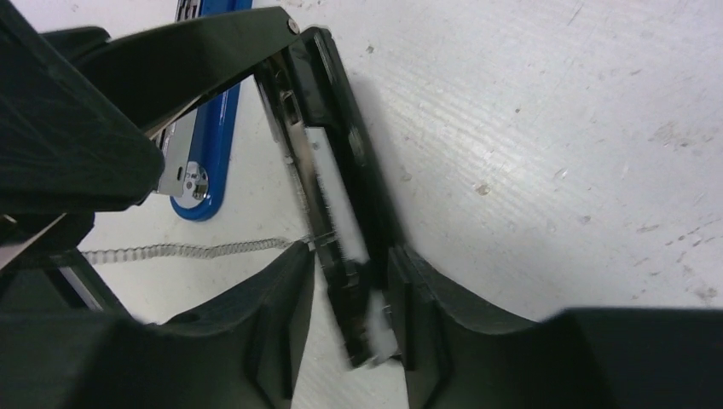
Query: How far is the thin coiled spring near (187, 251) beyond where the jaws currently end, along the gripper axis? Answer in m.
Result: About 0.043 m along the axis.
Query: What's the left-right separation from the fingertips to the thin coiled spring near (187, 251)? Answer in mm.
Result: About 103 mm left, I think.
